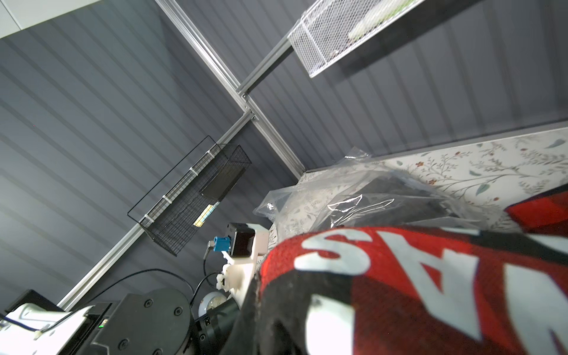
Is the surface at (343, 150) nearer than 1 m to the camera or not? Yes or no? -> yes
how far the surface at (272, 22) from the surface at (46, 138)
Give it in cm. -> Somewhere around 69.5 cm.
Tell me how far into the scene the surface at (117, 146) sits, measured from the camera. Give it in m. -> Maybe 0.619 m.
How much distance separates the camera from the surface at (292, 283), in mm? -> Approximately 67 mm.
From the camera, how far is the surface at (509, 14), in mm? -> 351 mm or so.
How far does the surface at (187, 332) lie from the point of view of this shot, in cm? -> About 14.4 cm.
